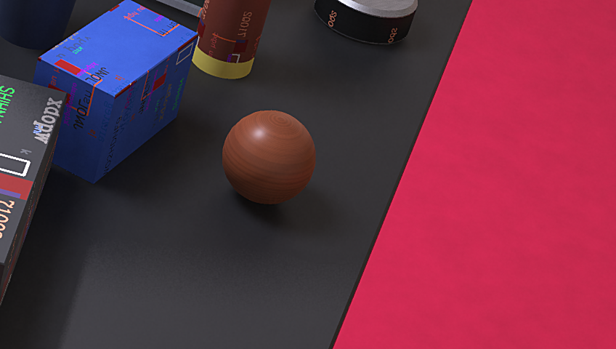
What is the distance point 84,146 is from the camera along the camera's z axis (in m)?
1.251

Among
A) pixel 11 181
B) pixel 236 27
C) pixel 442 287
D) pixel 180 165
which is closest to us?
pixel 11 181

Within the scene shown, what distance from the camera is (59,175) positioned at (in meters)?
1.260

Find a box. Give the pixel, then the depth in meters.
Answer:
(115, 86), 1.231 meters

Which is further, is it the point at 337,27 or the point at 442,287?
the point at 442,287

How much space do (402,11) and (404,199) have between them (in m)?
1.336

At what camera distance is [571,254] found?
2844 mm

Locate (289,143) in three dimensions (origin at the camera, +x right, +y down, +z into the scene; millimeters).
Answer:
(-13, -21, 1260)

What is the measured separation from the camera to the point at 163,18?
132.3 centimetres

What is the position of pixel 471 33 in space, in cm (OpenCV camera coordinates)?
(30.3, -26.2, 336.4)

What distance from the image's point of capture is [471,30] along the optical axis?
337.4 cm

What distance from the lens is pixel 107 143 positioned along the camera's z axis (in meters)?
1.251

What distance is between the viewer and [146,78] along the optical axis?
1.261 meters

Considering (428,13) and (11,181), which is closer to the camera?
(11,181)

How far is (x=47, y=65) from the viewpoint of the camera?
1.235 m

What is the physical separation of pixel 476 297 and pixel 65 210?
4.980ft

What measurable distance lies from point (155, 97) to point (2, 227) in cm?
23.4

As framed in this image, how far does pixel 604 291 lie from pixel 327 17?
1367 millimetres
